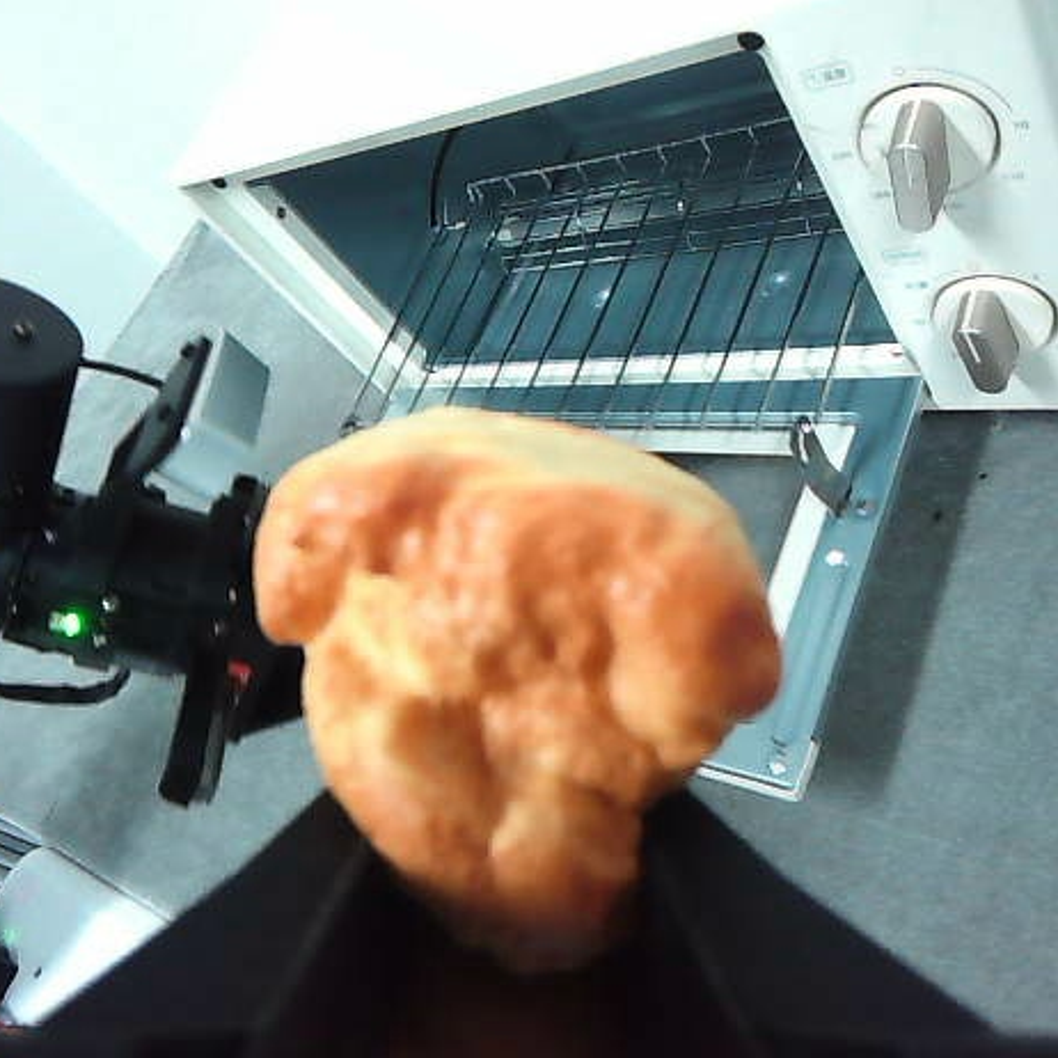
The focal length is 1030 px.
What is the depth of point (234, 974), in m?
0.072
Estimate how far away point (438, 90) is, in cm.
35.8
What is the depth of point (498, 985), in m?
0.092
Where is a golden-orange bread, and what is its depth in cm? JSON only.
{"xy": [523, 605], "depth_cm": 8.5}
